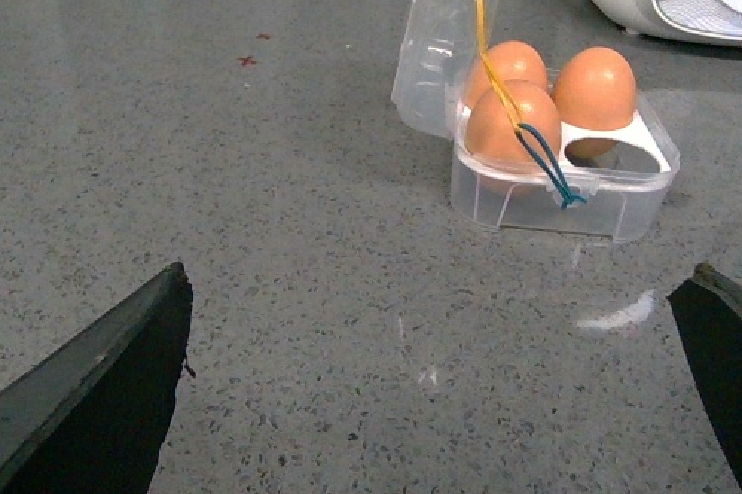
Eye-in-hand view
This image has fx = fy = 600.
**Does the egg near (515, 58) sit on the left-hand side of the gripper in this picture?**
nope

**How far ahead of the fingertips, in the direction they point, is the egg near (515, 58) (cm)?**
19.7

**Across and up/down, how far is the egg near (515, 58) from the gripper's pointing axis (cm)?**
right: 5.7, then down: 3.2

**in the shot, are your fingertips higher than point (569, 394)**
yep

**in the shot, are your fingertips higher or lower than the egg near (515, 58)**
lower

